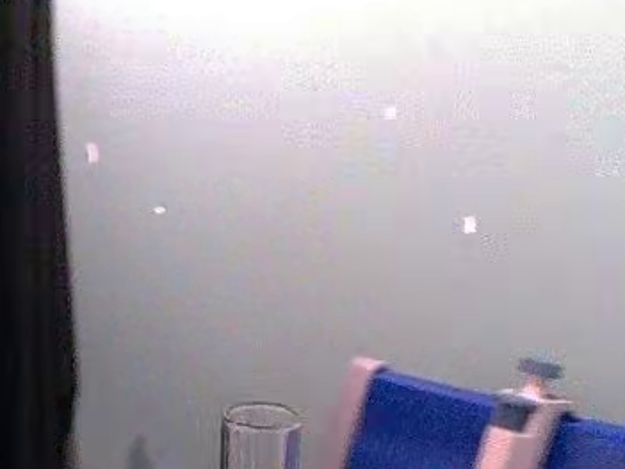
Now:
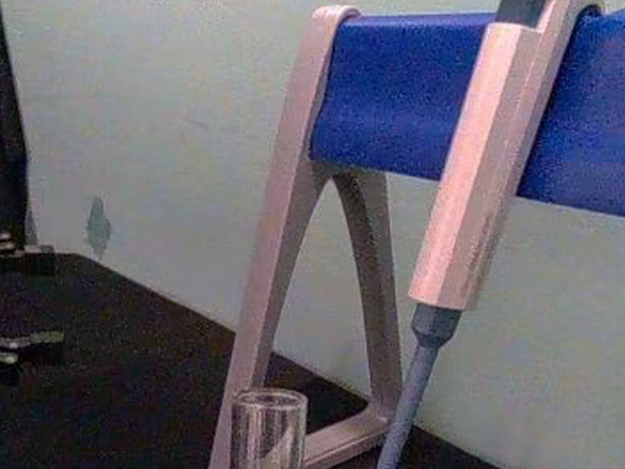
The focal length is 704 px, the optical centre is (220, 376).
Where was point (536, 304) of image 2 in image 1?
out of view
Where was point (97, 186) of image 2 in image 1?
[141, 426]
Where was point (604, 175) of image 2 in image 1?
out of view
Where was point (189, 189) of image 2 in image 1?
hidden
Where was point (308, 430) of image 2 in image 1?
out of view
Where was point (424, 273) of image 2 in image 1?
out of view
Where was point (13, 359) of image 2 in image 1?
out of view
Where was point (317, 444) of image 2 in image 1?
out of view
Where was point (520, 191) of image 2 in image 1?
out of view
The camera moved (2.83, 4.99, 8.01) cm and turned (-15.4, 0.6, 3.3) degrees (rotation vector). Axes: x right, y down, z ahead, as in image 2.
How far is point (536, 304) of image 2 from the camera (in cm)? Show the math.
In image 1: out of view, so can't triangulate
Depth by eye: about 40.8 cm
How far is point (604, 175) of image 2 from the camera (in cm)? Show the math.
In image 1: out of view, so can't triangulate
Depth by eye: about 24.3 cm
